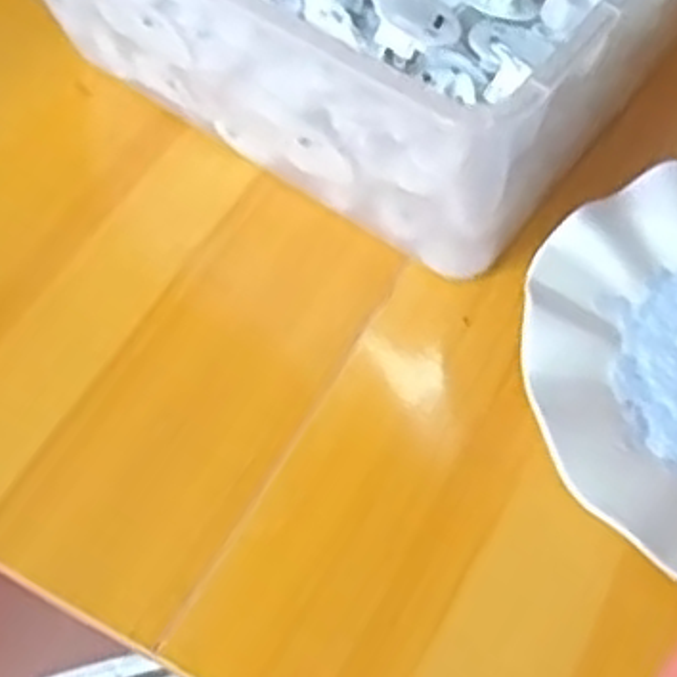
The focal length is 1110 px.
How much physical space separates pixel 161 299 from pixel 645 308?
20.3 cm

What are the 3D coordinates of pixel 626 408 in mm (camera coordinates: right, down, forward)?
(110, 27, 426)

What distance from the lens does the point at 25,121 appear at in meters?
0.536

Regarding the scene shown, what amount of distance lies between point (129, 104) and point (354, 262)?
14.7cm

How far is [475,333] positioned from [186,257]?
0.433ft

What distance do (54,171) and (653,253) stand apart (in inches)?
10.79

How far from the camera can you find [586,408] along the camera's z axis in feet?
1.381

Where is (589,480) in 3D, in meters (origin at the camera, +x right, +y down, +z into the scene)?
(0.090, 0.050, 0.403)

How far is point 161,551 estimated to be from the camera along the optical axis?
0.429 metres

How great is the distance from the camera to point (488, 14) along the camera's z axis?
39.3 centimetres

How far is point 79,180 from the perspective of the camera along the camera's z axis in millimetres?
521

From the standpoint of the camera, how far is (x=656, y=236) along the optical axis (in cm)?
45.9

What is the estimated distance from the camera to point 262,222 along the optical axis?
1.627 feet

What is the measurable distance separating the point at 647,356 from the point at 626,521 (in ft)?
0.240

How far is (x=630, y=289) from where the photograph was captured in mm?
451

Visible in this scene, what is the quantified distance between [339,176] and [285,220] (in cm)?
5.9

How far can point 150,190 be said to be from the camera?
1.685ft

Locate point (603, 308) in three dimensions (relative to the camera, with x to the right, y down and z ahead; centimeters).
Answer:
(10.7, -1.2, 44.5)
